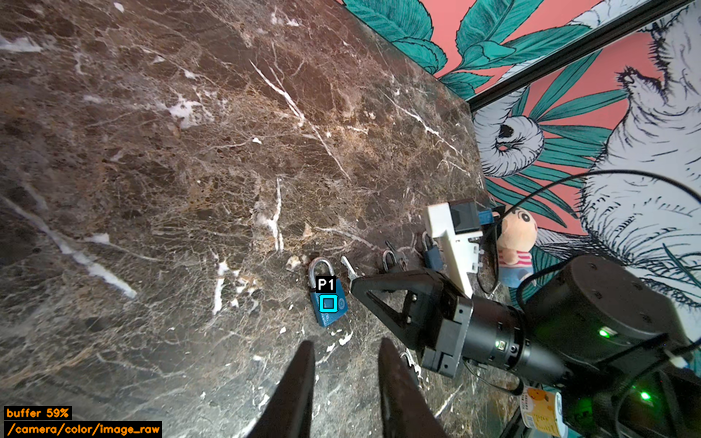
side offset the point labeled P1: Left 13 millimetres.
